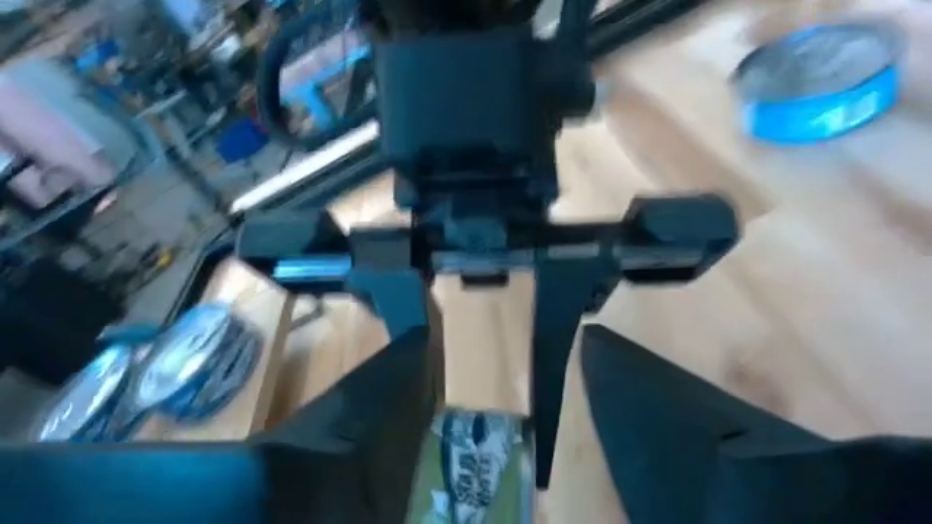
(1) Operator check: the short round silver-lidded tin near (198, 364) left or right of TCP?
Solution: left
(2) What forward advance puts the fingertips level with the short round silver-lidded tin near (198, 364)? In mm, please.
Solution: 168mm
